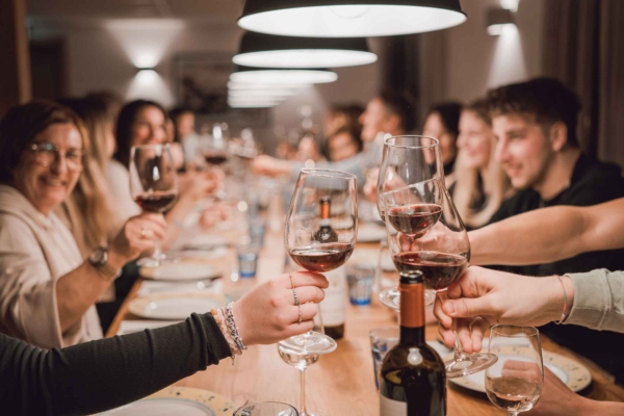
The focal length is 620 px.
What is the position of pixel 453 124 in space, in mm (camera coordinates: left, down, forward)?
(-825, -486, 3605)

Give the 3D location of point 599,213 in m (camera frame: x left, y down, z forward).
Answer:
(-0.77, 0.02, 1.65)

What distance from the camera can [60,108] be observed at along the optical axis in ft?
6.14

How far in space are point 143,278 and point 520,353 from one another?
5.18ft

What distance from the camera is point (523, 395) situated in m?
1.01

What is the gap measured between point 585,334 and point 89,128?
2315 millimetres

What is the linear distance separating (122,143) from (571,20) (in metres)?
2.81

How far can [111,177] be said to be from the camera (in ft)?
10.5

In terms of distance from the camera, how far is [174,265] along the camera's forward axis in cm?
237

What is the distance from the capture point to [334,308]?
5.12 feet

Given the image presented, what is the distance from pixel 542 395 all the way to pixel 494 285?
0.69 ft

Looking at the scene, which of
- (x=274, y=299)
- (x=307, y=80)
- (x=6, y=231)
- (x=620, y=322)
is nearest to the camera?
(x=274, y=299)

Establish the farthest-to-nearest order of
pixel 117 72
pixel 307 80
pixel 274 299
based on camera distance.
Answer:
pixel 117 72, pixel 307 80, pixel 274 299

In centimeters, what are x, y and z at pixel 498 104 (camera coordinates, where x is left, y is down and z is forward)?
(-71, -39, 236)

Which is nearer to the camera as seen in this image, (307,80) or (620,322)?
(620,322)

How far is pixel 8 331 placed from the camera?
5.28 feet

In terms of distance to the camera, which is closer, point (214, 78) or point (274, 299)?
point (274, 299)

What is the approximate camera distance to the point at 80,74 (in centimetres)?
994

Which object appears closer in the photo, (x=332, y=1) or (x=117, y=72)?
(x=332, y=1)

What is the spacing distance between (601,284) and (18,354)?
41.6 inches

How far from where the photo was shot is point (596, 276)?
1.18m

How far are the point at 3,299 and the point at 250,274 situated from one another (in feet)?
2.76

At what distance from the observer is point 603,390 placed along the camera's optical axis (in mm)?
1260
